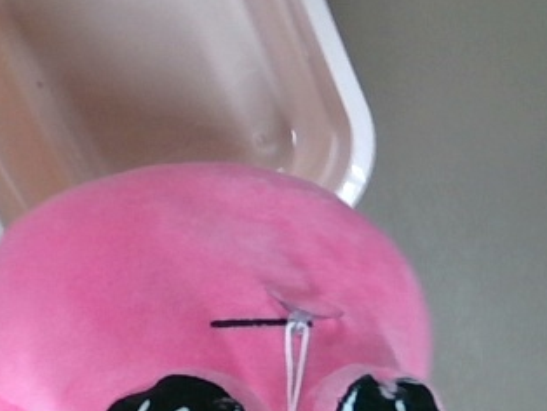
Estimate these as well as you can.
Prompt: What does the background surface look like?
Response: It's a plain, smooth grey-brown surface.

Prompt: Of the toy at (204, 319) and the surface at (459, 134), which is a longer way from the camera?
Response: The surface at (459, 134)

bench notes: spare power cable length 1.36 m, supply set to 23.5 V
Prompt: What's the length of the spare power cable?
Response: 1.36 m

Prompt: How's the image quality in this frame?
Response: It's soft and low-res, with little fine detail.

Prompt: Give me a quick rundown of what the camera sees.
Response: A rounded pink plush-looking object with big black eye shapes fills the lower part of the frame, with a short black line and a white loop of string on it. Behind it is a shallow container with a pale rim and a pinkish-beige inside. The rest is plain grey-brown background.

